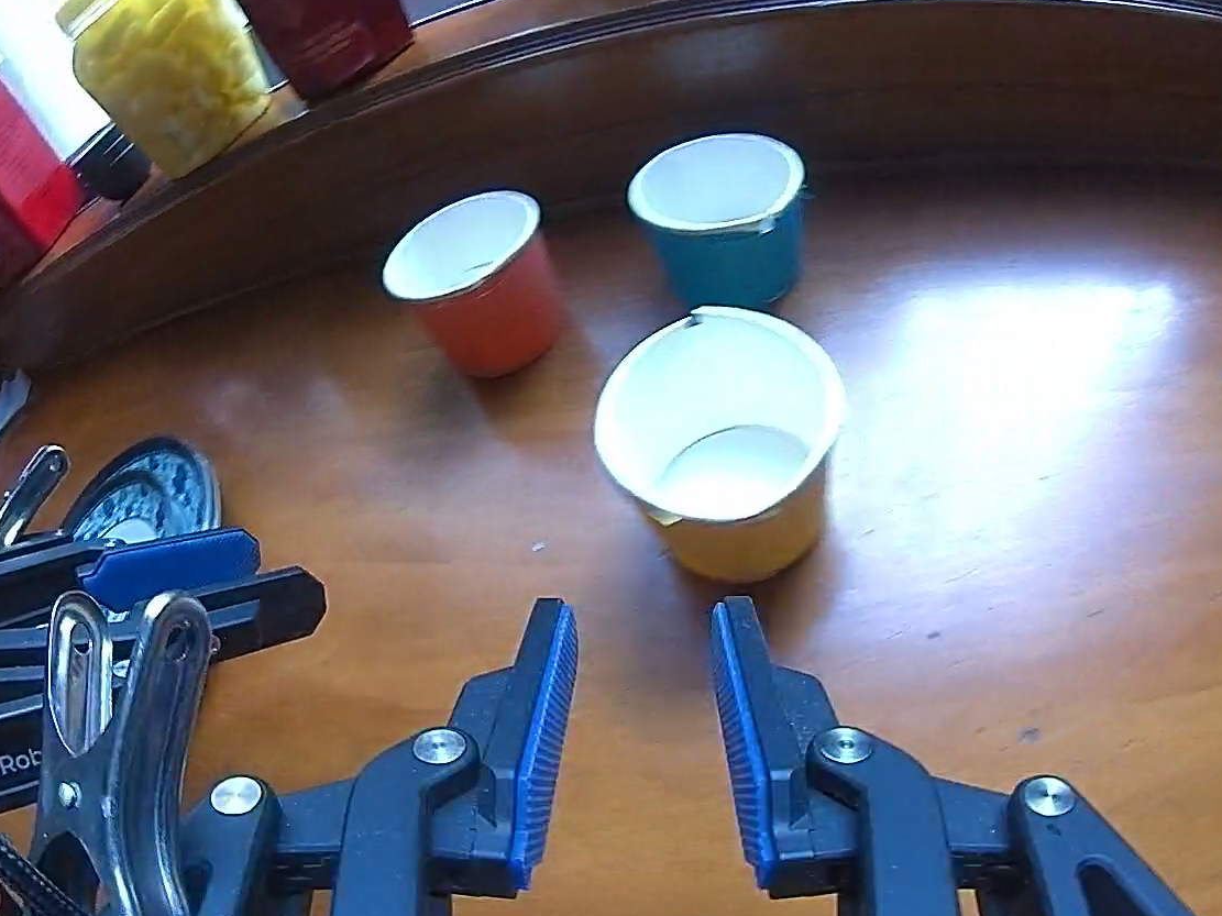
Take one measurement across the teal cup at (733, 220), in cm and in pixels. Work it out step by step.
Real size ≈ 5.8 cm
Edges: (637, 219), (802, 222)
Size in pixels = √((802 - 637)² + (222 - 219)²) = 165 px
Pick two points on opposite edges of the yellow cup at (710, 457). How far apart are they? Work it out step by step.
Real size ≈ 6.0 cm
Edges: (642, 511), (832, 363)
Size in pixels = √((832 - 642)² + (511 - 363)²) = 241 px
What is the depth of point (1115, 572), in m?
0.16
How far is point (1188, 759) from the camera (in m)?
0.13
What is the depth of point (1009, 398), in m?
0.20
